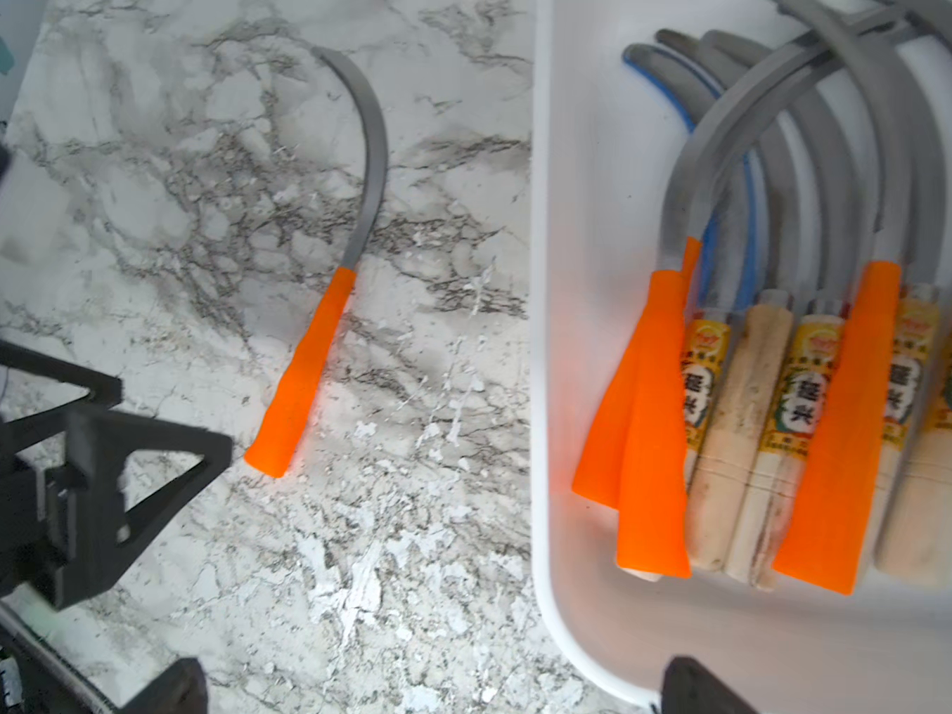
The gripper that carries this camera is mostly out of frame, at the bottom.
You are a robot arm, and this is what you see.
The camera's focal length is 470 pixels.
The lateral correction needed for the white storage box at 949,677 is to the right.
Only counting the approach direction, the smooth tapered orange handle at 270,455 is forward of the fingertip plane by 21.7 cm.
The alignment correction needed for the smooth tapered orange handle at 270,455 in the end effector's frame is 10.5 cm to the left and 7.8 cm down.
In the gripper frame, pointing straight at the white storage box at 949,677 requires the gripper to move down.
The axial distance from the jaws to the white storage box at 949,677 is 7.7 cm.
